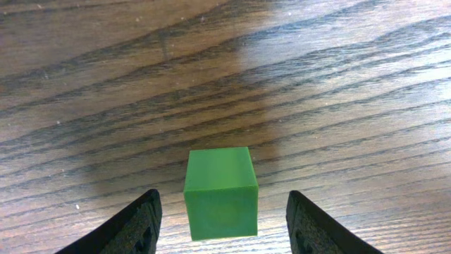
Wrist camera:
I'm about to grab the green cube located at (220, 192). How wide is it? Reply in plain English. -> That'd be about 26 mm.
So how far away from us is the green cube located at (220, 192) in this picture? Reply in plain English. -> Its depth is about 80 mm.
